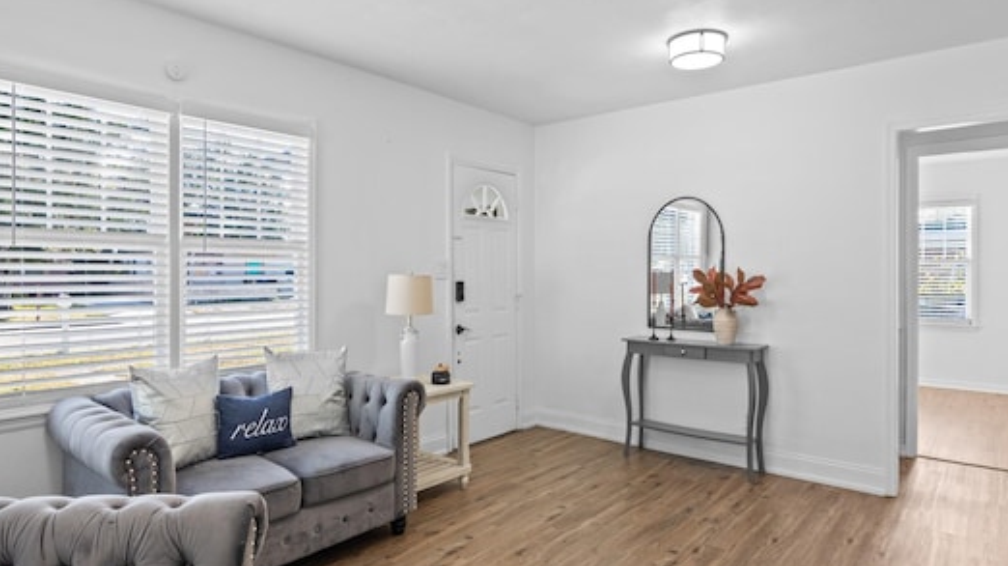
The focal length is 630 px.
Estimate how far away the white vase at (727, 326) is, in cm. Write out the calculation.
Edges: (725, 307), (725, 345)
True size ≈ 25.9 cm
Size in the image = 345 - 307 = 38 px
Depth = focal length * true size / size in the image = 630 * 25.9 / 38 = 429.4 cm
